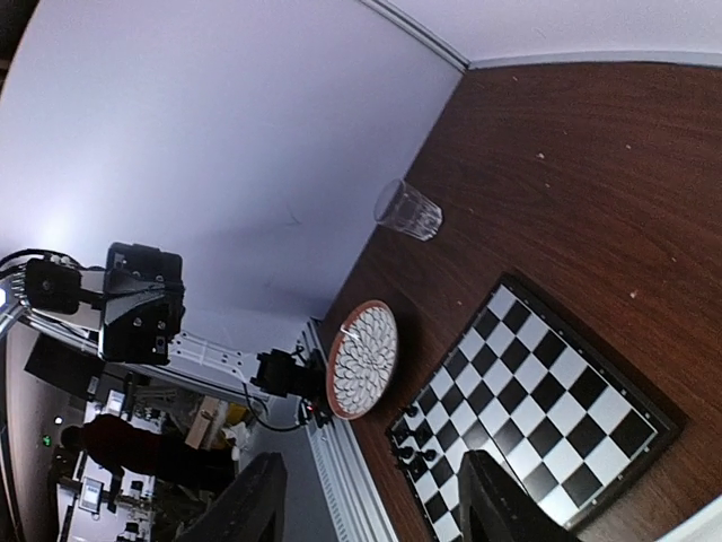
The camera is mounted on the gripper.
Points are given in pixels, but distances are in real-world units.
Going straight from pixel [267, 217] to pixel [485, 130] covers 49.0 centimetres.
Going straight from pixel [258, 55] to pixel [238, 253] covers 43.6 centimetres.
Going straight from pixel [388, 106] to pixel [514, 483] covers 84.1 centimetres.
Measured from the camera, pixel [485, 130] is 62.0 centimetres away.
The z-distance from the camera to pixel [514, 483] is 7.2 centimetres.
Pixel [258, 55] appears at a camera distance of 68.5 centimetres.
